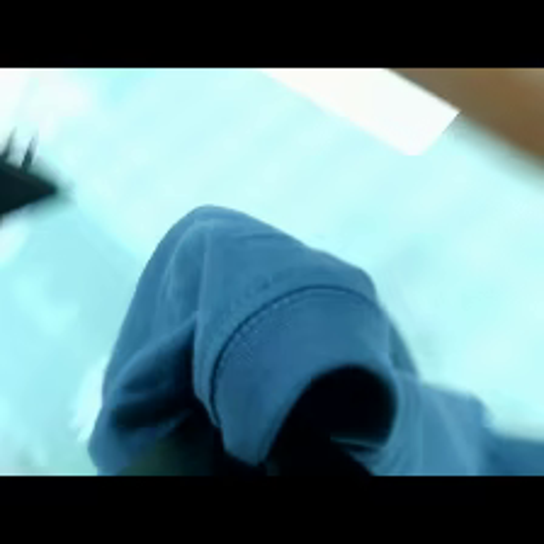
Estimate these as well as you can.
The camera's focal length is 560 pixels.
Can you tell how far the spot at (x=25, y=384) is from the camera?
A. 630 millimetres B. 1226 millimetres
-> A
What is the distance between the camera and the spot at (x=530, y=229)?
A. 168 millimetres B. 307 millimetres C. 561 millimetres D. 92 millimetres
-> C
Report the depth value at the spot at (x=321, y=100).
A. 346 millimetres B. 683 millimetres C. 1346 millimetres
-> B
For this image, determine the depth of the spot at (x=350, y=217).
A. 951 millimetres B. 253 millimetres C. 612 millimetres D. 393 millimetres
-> C
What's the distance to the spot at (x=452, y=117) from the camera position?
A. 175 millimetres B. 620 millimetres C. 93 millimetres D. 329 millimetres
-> B
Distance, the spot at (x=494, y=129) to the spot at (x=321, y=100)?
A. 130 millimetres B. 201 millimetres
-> B
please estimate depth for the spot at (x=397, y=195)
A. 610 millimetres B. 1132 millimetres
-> A
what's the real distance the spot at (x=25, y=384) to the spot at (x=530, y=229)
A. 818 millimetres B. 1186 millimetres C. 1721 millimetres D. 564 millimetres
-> D
